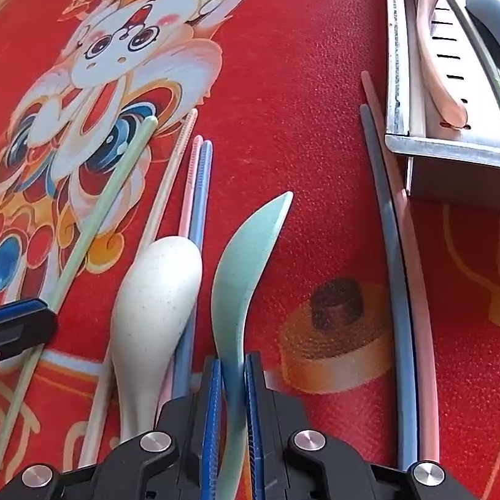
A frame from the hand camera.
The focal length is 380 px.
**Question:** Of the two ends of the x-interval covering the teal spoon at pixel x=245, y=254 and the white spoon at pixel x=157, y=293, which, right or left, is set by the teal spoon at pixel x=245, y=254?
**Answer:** right

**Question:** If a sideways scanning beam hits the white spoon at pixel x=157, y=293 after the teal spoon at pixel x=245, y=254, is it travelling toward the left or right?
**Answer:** left

